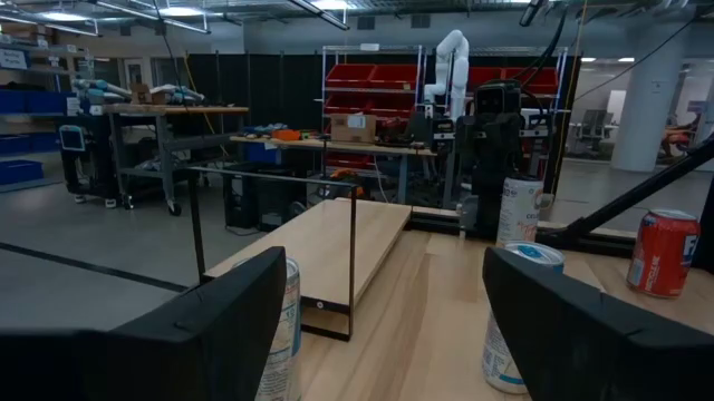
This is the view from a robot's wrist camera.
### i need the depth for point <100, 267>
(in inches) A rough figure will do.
About 89 inches

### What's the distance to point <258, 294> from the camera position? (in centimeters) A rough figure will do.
About 8 centimeters

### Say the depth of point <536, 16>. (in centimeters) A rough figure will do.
About 452 centimeters

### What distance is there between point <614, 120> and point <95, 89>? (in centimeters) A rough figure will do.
About 566 centimeters

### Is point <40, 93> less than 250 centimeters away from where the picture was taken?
No

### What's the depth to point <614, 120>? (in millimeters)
About 4242 millimeters

